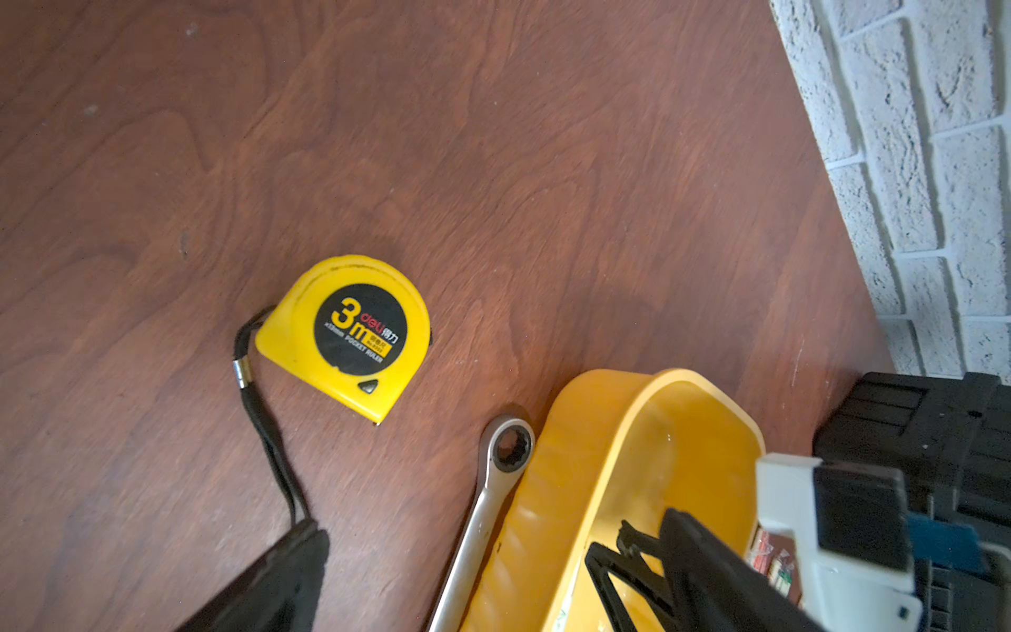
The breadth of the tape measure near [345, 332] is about 55 millimetres.
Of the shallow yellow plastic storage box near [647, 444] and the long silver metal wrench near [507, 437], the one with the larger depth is the shallow yellow plastic storage box.
